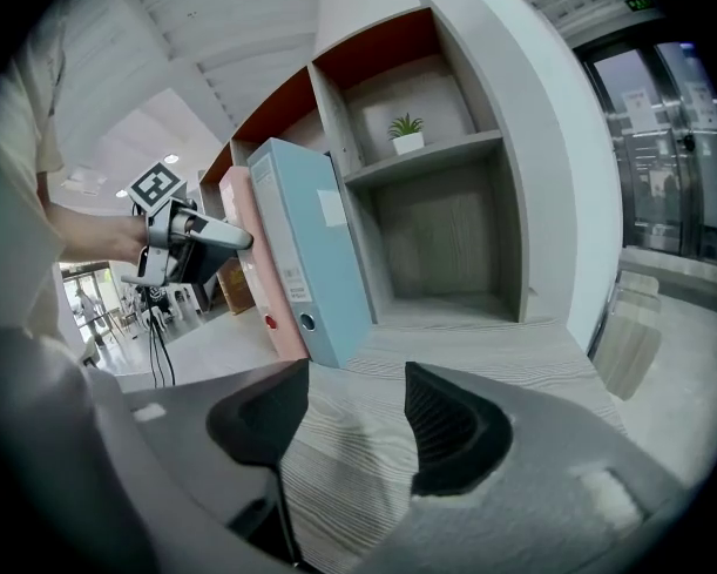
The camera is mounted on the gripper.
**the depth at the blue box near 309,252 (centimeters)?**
20.5cm.

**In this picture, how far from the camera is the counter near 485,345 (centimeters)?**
20.8cm.

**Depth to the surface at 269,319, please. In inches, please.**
9.7in.

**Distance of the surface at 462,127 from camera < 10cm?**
No.

